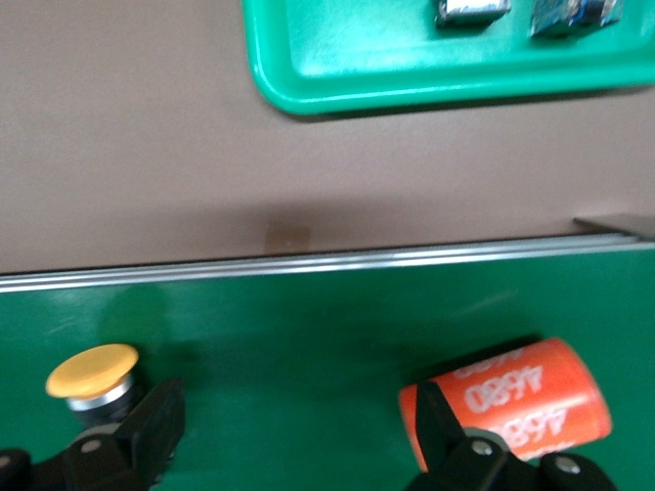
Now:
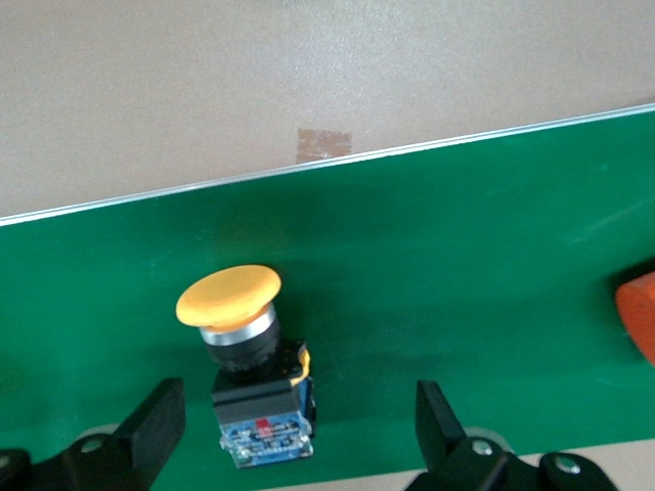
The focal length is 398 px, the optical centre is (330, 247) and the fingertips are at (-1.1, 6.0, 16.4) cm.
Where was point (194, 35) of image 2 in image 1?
[193, 143]
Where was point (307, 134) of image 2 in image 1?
[276, 225]
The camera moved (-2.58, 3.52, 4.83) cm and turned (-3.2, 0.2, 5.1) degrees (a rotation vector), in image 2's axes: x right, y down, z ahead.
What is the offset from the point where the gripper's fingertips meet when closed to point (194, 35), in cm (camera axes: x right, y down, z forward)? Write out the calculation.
Match in image 1: (193, 143)
Lens distortion: small
Corrected for the turn = (193, 143) rotated by (3.2, -0.2, -5.1) degrees = (179, 132)
Shift in y = 132 − 35 = 97 px
Pixels from centre = 132 − 247 = -115 px
Depth = (focal length × move down − pixels from centre × move ahead) ÷ shift = (398 × 3.52 − (-115) × 4.83) ÷ 97 = (1400.96 − (-555.45)) ÷ 97 = 1956.41 ÷ 97 = 20.2 cm
Right of the camera ≈ -7.0 cm
Down from the camera ≈ -10.9 cm
Offset = (right, down, depth) − fingertips = (-7.0, -10.9, 20.2) − (-1.1, 6.0, 16.4) = (-5.9, -16.9, 3.8) cm
Between the fingers? no
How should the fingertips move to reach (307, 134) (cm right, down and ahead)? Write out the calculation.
Match in image 1: (276, 225)
Lens distortion: small
Corrected for the turn = (276, 225) rotated by (3.2, -0.2, -5.1) degrees = (272, 208)
Shift in y = 208 − 134 = 74 px
Pixels from centre = 208 − 247 = -39 px
Depth = (focal length × move down − pixels from centre × move ahead) ÷ shift = (398 × 3.52 − (-39) × 4.83) ÷ 74 = (1400.96 − (-188.37)) ÷ 74 = 1589.33 ÷ 74 = 21.5 cm
Right of the camera = (x − centre x) × depth ÷ focal length = (307 − 330) × 21.5 ÷ 398 = -1.2 cm
Down from the camera = (y − centre y) × depth ÷ focal length = (134 − 247) × 21.5 ÷ 398 = -6.1 cm
Offset = (right, down, depth) − fingertips = (-1.2, -6.1, 21.5) − (-1.1, 6.0, 16.4) = (-0.1, -12.1, 5.1) cm
Between the fingers? no
